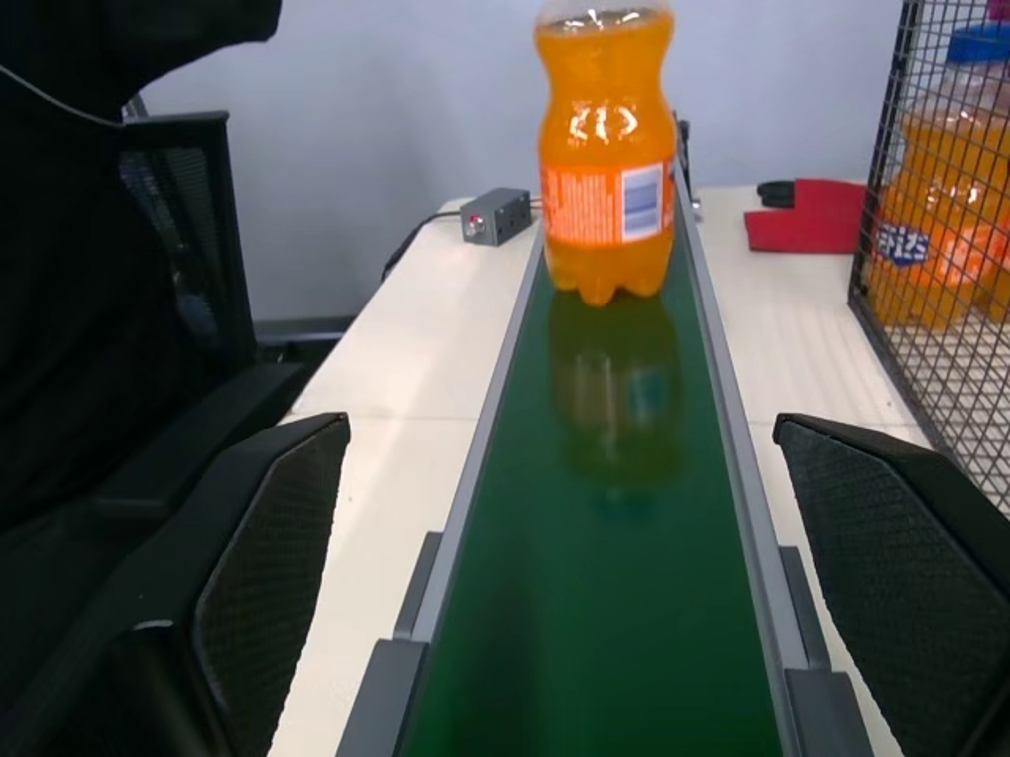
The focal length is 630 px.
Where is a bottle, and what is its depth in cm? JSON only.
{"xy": [603, 150], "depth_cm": 26.9}
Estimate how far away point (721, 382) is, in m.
0.231
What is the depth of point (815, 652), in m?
0.138
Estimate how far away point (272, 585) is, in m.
0.069
